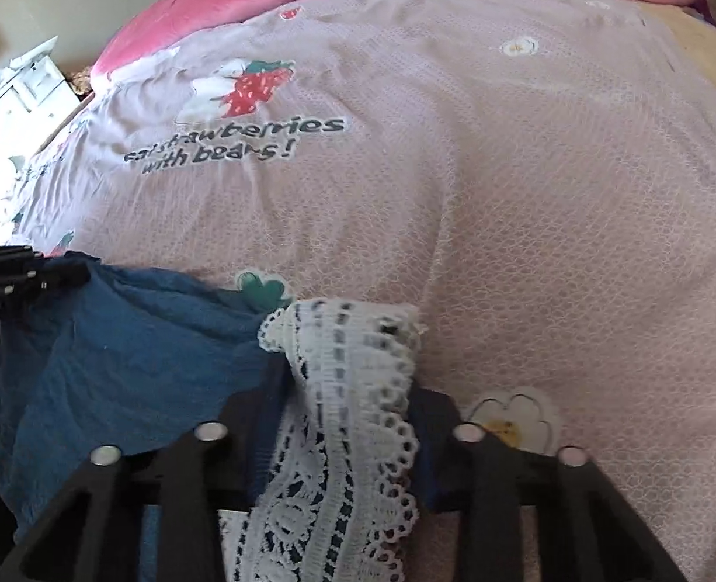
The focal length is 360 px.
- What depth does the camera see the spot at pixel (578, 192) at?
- 13.8 cm
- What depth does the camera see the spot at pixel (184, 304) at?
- 16.1 cm
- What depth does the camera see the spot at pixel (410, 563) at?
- 8.9 cm
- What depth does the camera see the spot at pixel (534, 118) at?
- 17.0 cm
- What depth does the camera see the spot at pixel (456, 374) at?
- 11.8 cm
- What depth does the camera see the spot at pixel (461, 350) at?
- 12.2 cm
